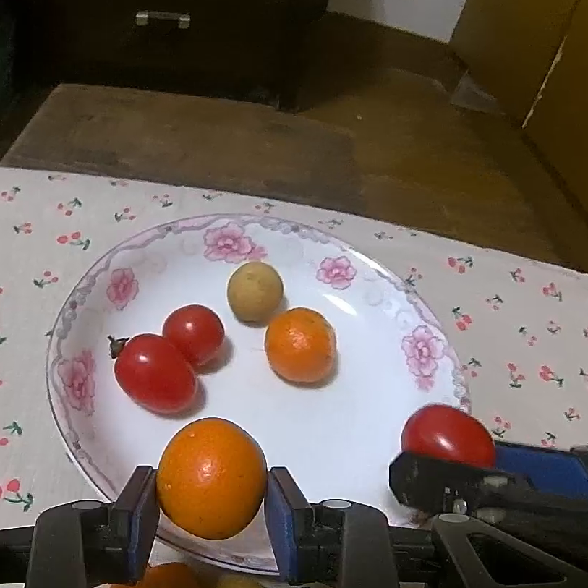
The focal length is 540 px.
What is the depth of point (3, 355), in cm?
25.0
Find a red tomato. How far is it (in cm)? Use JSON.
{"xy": [448, 436], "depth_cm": 17.3}
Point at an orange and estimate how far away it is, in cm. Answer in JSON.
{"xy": [212, 477], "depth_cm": 14.0}
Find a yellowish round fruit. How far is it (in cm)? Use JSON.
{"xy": [254, 291], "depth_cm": 26.0}
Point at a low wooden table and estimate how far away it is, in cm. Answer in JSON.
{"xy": [188, 129], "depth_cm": 41.7}
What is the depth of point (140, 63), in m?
0.880
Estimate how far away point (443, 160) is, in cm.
98.4
